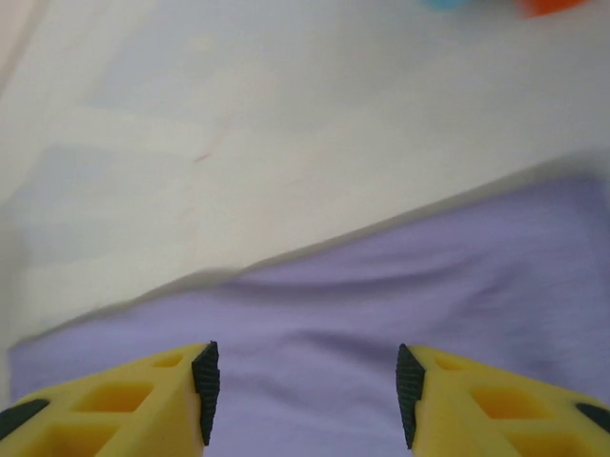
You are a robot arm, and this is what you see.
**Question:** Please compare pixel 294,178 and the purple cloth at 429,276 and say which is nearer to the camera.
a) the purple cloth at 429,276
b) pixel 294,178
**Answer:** a) the purple cloth at 429,276

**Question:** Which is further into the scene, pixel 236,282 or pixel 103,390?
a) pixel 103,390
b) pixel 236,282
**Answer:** b) pixel 236,282

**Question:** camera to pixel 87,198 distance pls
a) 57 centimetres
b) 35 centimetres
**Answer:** b) 35 centimetres

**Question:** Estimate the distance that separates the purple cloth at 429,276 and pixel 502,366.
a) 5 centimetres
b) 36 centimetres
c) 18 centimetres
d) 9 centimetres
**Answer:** a) 5 centimetres

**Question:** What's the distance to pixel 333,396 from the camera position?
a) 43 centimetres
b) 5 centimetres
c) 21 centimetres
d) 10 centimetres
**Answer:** c) 21 centimetres

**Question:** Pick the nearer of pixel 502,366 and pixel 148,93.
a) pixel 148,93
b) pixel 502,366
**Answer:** b) pixel 502,366

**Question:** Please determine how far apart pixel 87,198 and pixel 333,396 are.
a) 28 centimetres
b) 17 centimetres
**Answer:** a) 28 centimetres

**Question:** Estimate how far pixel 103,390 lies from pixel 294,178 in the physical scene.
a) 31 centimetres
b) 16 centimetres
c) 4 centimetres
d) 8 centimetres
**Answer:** b) 16 centimetres

